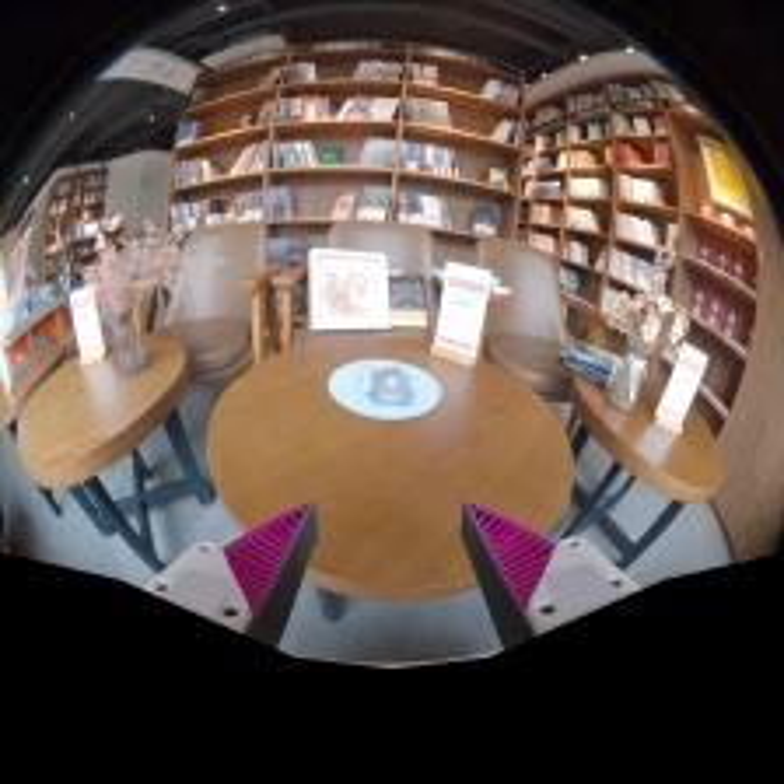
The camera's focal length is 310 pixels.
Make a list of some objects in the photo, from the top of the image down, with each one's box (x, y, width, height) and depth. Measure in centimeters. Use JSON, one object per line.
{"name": "book", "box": [318, 147, 25, 17], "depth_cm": 163.1}
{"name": "book", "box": [486, 164, 22, 25], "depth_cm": 168.4}
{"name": "book", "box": [332, 192, 25, 28], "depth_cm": 186.9}
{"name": "book", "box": [472, 206, 25, 28], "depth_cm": 192.0}
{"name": "brown leather chair", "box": [158, 220, 122, 162], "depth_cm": 110.1}
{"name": "brown leather chair", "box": [298, 220, 140, 120], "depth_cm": 116.2}
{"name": "brown leather chair", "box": [476, 238, 94, 164], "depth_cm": 126.4}
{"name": "white framed picture", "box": [308, 248, 80, 81], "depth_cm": 101.3}
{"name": "white sign stand", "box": [430, 262, 64, 106], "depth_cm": 62.1}
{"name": "book", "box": [388, 270, 39, 56], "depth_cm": 112.5}
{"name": "glass vase", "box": [606, 350, 45, 63], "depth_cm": 55.0}

